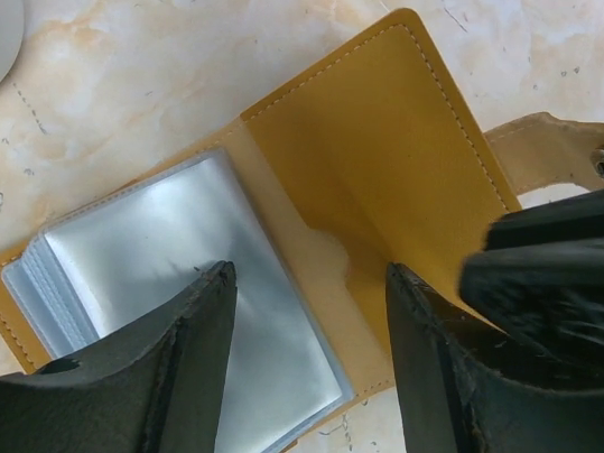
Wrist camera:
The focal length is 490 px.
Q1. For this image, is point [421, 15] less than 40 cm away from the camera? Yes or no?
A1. yes

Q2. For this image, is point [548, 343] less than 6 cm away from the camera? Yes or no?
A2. no

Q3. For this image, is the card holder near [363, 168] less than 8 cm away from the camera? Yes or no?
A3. no

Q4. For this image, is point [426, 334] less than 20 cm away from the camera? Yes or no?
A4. yes

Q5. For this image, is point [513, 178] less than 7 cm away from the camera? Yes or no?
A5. no

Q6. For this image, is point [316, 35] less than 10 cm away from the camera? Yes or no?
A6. no

